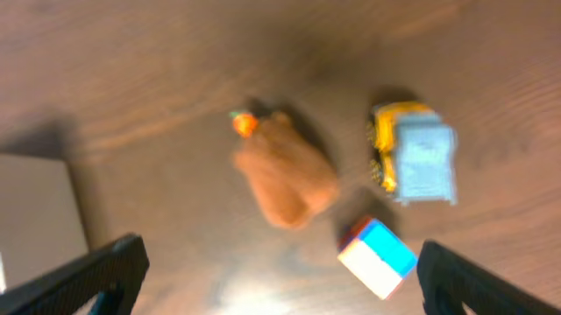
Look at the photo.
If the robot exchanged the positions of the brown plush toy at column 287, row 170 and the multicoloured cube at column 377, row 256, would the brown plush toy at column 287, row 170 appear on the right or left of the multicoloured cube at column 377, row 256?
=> Right.
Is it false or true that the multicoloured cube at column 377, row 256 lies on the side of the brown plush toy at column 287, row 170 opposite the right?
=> False.
